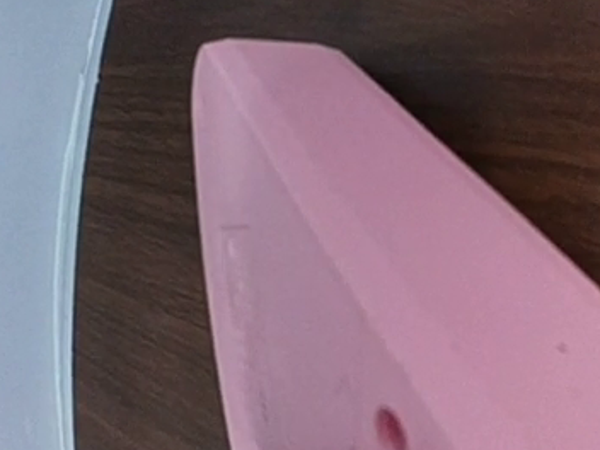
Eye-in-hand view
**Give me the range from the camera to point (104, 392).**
About 19.1cm.

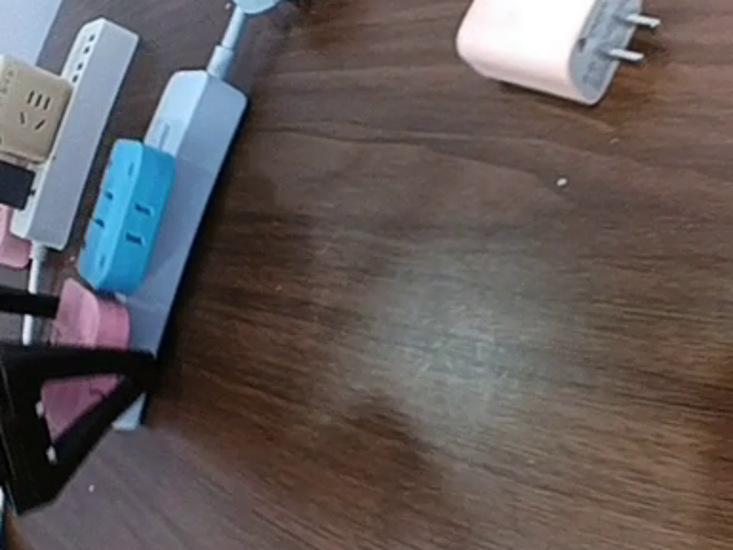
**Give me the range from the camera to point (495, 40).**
About 18.2cm.

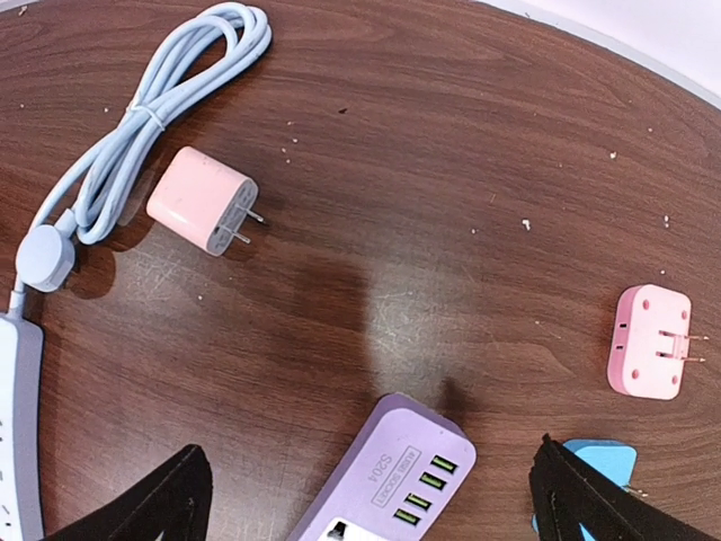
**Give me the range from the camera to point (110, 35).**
About 21.6cm.

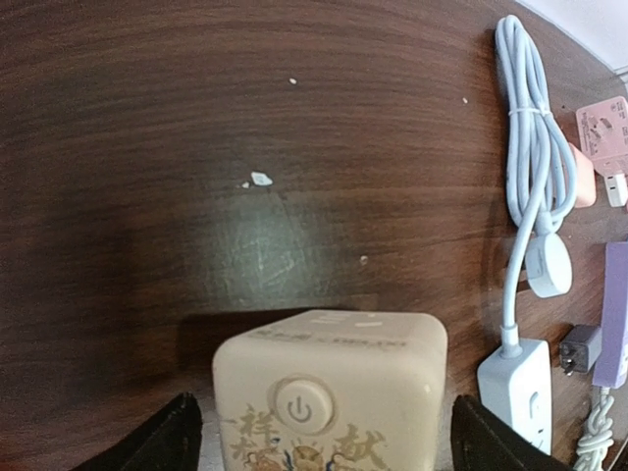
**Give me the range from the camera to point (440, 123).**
About 16.6cm.

